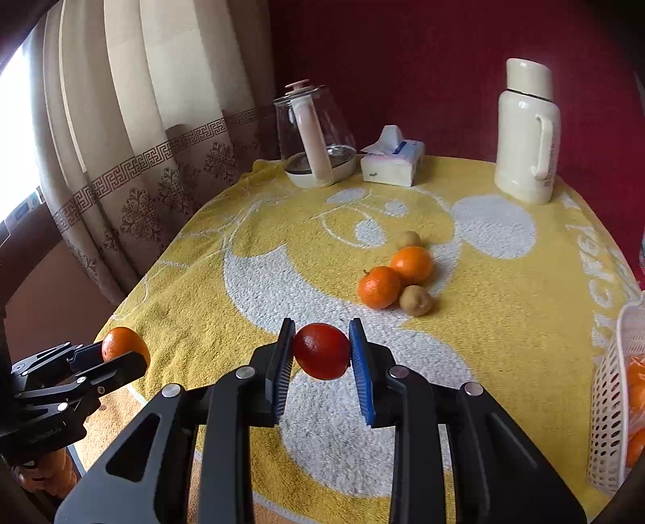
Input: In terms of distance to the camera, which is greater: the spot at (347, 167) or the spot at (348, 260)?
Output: The spot at (347, 167), it's more distant.
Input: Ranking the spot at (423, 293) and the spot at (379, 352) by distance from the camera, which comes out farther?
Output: The spot at (423, 293) is further.
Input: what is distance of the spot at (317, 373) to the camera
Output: It's 0.108 m away.
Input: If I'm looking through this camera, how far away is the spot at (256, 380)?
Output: The spot at (256, 380) sits about 0.079 m away.
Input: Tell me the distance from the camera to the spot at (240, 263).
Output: That's 0.321 m.
